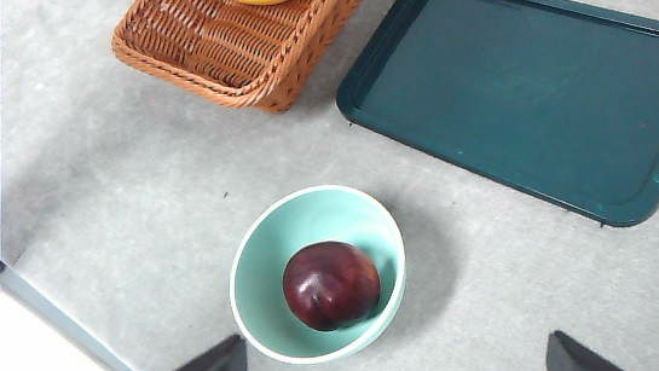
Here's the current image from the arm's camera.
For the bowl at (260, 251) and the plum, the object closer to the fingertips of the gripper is the plum.
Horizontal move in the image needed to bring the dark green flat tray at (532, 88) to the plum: left.
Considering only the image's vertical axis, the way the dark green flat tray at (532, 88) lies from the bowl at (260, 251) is up.
